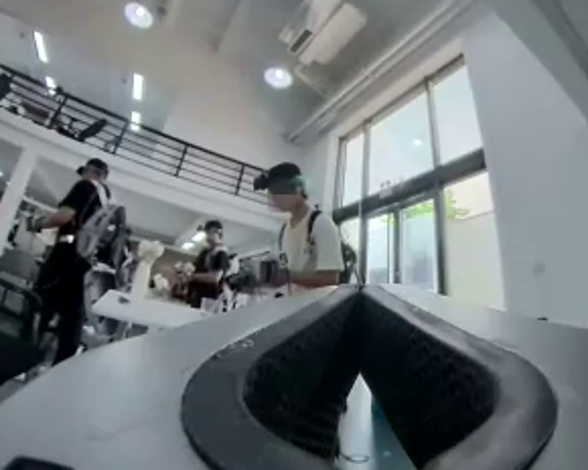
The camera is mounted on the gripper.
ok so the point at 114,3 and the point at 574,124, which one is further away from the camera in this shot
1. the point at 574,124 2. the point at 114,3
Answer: 2.
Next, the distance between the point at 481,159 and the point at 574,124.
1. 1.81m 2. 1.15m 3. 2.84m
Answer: 2.
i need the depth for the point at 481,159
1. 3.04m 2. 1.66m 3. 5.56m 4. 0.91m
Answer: 1.
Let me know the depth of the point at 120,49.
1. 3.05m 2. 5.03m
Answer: 2.
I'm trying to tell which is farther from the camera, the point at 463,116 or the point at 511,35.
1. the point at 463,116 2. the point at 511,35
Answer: 1.
